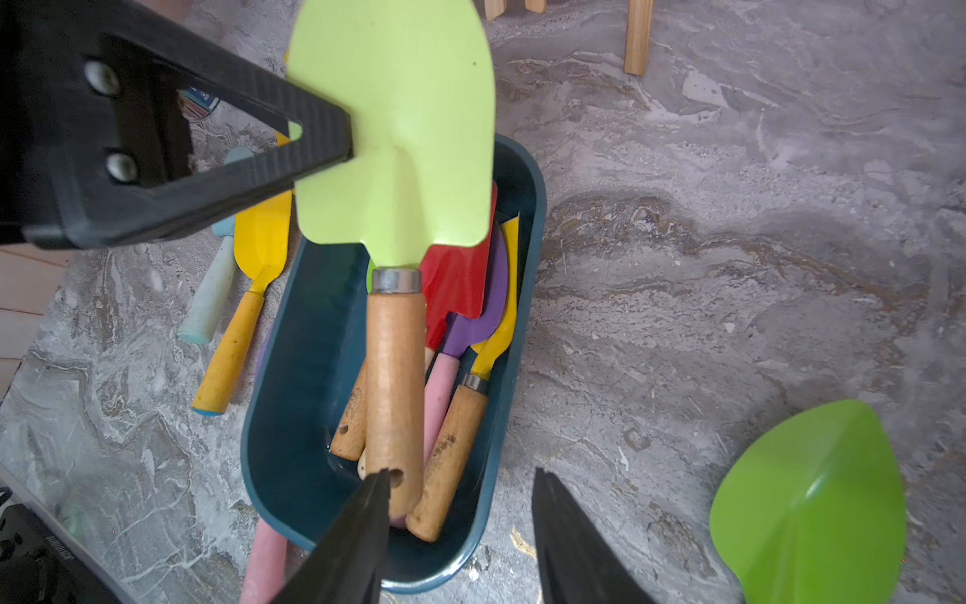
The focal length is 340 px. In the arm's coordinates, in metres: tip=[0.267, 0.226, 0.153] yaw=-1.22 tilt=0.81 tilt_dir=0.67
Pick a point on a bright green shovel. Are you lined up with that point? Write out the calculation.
Bright green shovel: at (810, 504)
Where the gripper would land if lowered straight down: (532, 444)
Offset right in the picture: about 0.140 m
Offset up in the picture: about -0.022 m
Picture right, in the arm's axes = (cos(yaw), sin(yaw)) = (cos(-1.22), sin(-1.22)) = (0.344, -0.939)
Picture up, in the arm's axes = (-sin(yaw), cos(yaw)) = (0.939, 0.344)
Move = offset right * picture right + offset up * picture up = 0.140 * (0.344, -0.939) + (-0.022) * (0.939, 0.344) = (0.028, -0.139) m
Target = tip + move = (0.267, 0.226) + (0.028, -0.139) = (0.295, 0.087) m
Length of the move = sqrt(0.028^2 + (-0.139)^2) = 0.142 m
Lined up (within 0.02 m)? 0.142 >= 0.02, so no
